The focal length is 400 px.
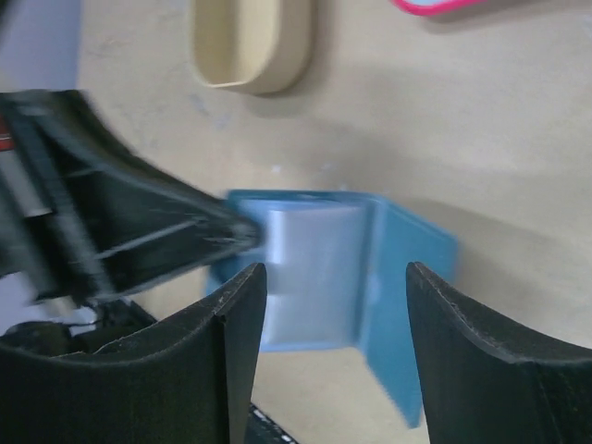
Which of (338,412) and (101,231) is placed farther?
(338,412)

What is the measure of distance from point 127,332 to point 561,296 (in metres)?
0.47

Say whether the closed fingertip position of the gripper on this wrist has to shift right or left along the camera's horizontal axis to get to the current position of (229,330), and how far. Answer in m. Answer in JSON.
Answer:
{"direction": "left", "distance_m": 0.031}

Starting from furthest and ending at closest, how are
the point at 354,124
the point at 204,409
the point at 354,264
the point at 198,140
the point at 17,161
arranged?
the point at 198,140 > the point at 354,124 > the point at 354,264 > the point at 17,161 > the point at 204,409

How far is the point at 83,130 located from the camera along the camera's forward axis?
7.64 inches

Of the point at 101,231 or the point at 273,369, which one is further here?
the point at 273,369

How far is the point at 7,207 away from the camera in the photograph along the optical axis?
0.584ft

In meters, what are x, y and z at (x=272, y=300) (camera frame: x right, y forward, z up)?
(-0.013, 0.225, -0.043)

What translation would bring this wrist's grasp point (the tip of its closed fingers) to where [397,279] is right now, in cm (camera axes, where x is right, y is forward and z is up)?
(3.9, 6.1, -1.3)

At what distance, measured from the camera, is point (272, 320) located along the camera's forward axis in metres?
0.23

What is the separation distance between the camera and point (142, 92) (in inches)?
18.97

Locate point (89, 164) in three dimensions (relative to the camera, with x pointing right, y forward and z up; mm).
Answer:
(-91, 188, 26)

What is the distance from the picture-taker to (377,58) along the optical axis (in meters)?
0.28

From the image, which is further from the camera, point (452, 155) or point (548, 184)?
point (452, 155)

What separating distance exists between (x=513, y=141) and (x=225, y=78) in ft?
0.80

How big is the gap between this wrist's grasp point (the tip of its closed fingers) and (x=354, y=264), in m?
0.08

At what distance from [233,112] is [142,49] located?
0.18 meters

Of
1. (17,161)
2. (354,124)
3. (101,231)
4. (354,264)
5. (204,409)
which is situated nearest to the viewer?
(204,409)

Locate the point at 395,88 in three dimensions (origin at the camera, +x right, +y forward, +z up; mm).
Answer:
(68, 267, 91)

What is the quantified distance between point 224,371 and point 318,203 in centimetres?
13.6

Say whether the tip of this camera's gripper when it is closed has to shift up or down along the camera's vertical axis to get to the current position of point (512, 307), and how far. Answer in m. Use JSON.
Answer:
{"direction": "down", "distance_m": 0.033}

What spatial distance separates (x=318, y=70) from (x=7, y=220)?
22.2cm

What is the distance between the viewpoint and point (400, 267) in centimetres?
20.7

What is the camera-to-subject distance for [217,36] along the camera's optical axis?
1.168 feet

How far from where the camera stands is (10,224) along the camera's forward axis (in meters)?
0.18

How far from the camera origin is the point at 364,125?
285mm

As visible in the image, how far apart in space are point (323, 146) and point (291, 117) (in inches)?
1.62
